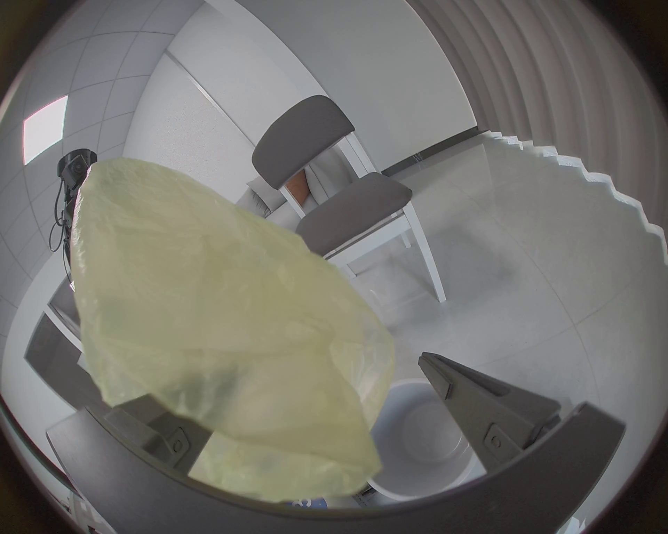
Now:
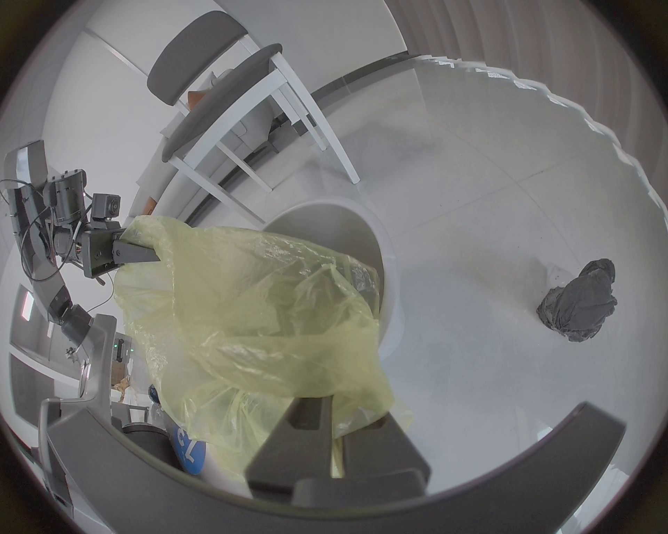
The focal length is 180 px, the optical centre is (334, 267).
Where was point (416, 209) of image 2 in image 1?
[492, 345]
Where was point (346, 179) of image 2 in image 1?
[432, 294]
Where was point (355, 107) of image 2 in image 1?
[435, 198]
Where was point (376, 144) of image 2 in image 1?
[461, 258]
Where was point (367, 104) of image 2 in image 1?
[447, 197]
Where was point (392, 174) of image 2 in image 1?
[475, 301]
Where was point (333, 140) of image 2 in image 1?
[433, 272]
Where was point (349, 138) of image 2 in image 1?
[433, 241]
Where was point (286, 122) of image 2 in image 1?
hidden
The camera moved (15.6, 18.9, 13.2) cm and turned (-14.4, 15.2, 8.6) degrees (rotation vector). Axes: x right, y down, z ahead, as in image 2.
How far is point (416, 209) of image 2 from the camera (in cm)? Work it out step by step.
Match in image 1: (492, 345)
Lens distortion: too large to triangulate
Depth ≈ 40.8 cm
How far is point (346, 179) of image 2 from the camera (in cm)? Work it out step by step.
Match in image 1: (432, 294)
Lens distortion: too large to triangulate
Depth ≈ 58.7 cm
